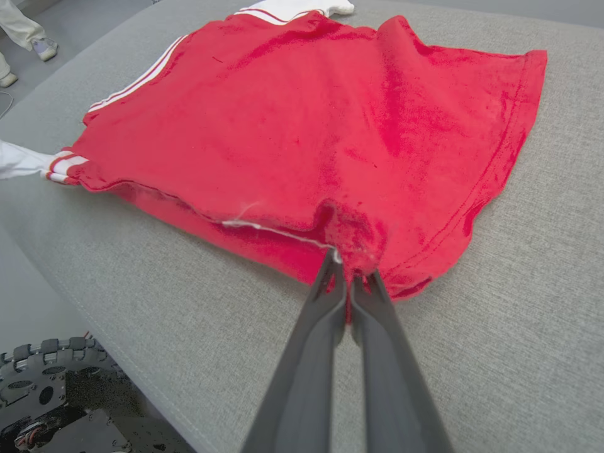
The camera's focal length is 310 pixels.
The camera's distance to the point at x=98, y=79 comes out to 0.47 meters.
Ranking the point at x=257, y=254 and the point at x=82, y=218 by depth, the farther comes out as the point at x=82, y=218.
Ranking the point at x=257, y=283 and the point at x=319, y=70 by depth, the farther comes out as the point at x=319, y=70.
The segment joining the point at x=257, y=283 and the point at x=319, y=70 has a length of 0.22 meters.
